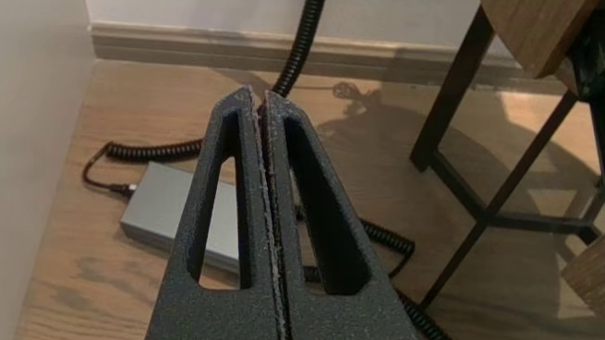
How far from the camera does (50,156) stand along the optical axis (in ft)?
2.553

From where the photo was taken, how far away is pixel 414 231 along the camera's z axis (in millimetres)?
846

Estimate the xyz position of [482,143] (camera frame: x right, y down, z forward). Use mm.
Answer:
(260, -41, 939)

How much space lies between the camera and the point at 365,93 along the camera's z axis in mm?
972

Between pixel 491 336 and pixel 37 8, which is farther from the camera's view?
pixel 491 336

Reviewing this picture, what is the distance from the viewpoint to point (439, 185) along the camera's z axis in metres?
0.893

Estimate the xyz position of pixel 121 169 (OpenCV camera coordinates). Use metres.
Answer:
(-0.264, 0.000, 0.847)

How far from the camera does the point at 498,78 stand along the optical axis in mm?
989

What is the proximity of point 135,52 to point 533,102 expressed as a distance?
63.4 cm

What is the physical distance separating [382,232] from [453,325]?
140 mm

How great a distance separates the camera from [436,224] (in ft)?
2.806

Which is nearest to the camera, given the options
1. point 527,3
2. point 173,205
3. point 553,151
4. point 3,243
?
point 527,3

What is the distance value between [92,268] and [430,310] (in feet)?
1.419

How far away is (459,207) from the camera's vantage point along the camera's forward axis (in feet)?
2.873

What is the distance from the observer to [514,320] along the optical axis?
799 mm

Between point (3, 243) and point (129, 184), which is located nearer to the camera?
point (3, 243)

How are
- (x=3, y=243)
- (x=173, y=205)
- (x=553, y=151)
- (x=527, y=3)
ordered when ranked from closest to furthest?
(x=527, y=3) < (x=3, y=243) < (x=173, y=205) < (x=553, y=151)

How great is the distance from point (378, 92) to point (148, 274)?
18.03 inches

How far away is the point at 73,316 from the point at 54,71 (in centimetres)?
31.8

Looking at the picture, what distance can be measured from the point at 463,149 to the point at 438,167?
0.400 ft

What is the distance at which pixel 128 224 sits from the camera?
758 mm

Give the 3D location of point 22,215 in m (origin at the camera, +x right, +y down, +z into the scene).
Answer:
(-0.344, 0.058, 0.700)

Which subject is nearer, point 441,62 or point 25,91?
point 25,91
